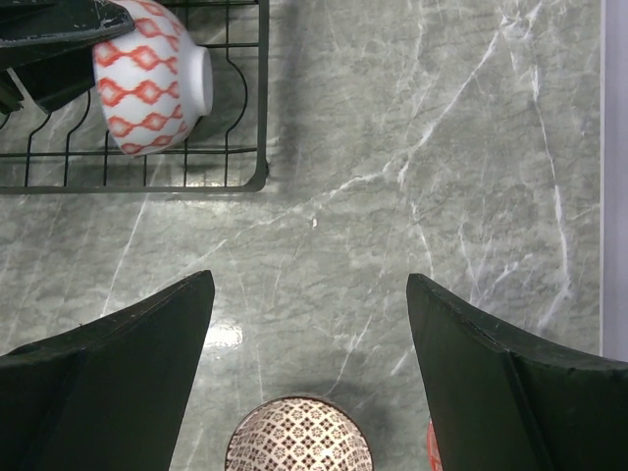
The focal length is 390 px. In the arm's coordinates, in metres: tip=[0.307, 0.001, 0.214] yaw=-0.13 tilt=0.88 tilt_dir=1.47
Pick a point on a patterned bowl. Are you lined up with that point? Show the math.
Patterned bowl: pixel (153, 74)
Going straight down, the gripper lands at: (327, 253)
Error right in the picture: about -0.108 m
Error up in the picture: about 0.121 m
Picture right, in the arm's axes = (cos(yaw), sin(yaw)) = (cos(-0.13), sin(-0.13)) = (0.992, -0.130)
Picture up, in the arm's axes = (-sin(yaw), cos(yaw)) = (0.130, 0.992)
Move = error right * picture right + error up * picture up = -0.108 * (0.992, -0.130) + 0.121 * (0.130, 0.992) = (-0.091, 0.134) m
New position = tip + move = (0.307, 0.001) + (-0.091, 0.134) = (0.216, 0.135) m
Distance to move = sqrt((-0.091)^2 + 0.134^2) = 0.162 m
Lined up (within 0.02 m)? 0.162 >= 0.02, so no
